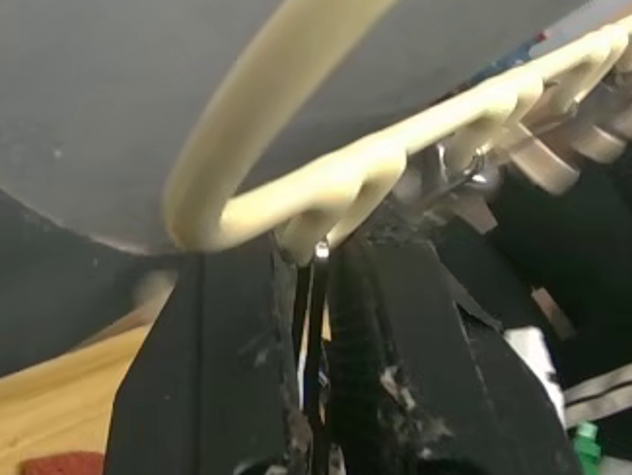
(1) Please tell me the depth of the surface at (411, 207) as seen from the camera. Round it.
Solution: about 4 in
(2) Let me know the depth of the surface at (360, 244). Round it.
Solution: about 3 in
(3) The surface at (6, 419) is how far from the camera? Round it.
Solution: about 11 in
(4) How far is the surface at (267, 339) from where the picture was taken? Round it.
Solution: about 3 in
